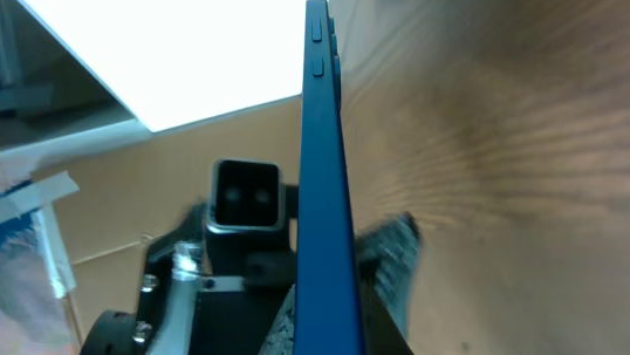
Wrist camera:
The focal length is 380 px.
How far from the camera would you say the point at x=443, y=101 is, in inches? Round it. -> Approx. 14 in
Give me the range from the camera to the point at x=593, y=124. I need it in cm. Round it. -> Approx. 21 cm
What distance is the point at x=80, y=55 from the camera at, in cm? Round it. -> Approx. 51 cm
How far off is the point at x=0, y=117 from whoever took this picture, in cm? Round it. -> Approx. 71 cm
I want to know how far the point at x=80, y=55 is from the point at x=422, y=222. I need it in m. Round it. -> Approx. 0.50 m
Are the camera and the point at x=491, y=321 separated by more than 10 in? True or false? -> True
